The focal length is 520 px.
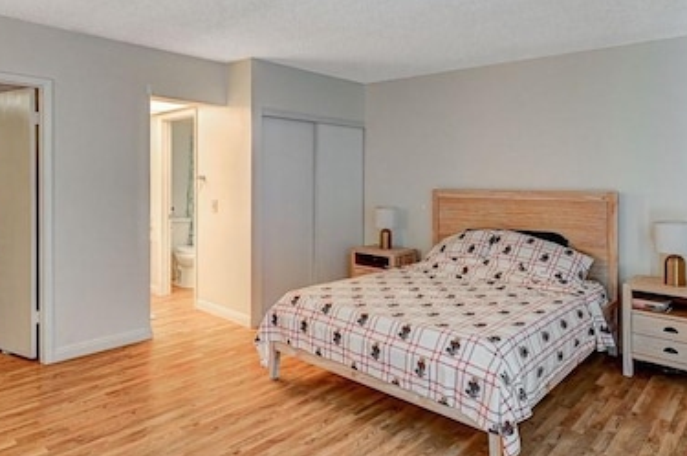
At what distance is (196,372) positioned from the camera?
3639 mm

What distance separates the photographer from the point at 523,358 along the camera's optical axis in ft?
8.74

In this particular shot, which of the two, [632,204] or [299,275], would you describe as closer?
[632,204]

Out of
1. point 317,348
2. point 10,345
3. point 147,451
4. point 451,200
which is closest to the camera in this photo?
point 147,451

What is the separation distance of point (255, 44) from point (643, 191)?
314 cm

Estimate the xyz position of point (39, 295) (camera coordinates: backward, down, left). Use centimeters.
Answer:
(-366, 47, 217)

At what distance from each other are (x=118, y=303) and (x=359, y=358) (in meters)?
2.13

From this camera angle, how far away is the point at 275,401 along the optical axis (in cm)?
321

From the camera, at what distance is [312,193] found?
511 cm

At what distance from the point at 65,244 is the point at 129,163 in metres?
0.75

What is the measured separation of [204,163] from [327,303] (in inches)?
90.4

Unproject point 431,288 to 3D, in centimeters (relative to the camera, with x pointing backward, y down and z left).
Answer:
(-371, 41, -61)

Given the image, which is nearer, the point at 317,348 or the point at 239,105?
the point at 317,348

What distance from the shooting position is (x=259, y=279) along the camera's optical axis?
4.62 m

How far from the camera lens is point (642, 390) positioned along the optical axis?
345 cm

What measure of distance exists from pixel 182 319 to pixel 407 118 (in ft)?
9.68

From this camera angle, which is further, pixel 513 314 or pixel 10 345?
pixel 10 345

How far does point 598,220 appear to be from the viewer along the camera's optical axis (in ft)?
13.3

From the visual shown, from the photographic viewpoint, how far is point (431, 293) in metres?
3.55

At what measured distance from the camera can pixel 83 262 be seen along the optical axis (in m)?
3.80

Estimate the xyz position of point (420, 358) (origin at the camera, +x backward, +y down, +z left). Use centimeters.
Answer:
(-272, 65, -39)

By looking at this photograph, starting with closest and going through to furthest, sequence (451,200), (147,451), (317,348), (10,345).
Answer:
(147,451) < (317,348) < (10,345) < (451,200)

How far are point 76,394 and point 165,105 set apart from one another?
9.76 ft
